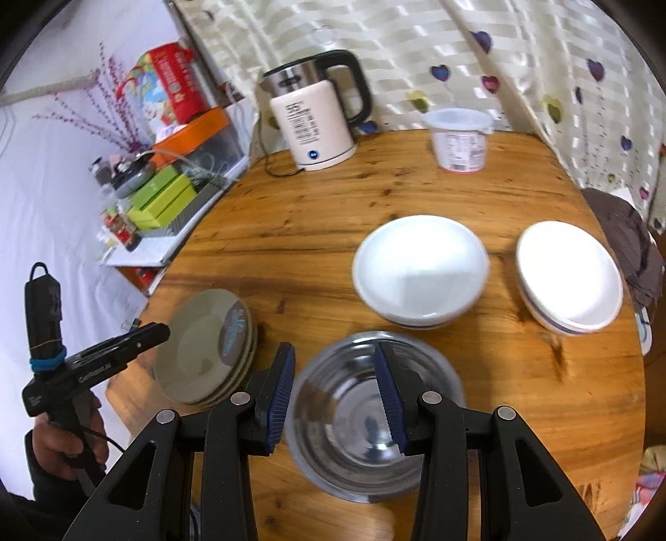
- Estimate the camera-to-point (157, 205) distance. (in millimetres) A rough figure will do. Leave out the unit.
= 535
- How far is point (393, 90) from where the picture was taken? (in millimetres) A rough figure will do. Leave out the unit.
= 461
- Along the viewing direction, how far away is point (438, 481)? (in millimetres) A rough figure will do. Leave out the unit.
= 43
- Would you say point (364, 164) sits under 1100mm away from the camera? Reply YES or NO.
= YES
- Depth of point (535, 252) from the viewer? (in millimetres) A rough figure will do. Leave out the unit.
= 173
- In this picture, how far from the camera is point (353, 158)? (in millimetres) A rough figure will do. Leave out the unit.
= 491
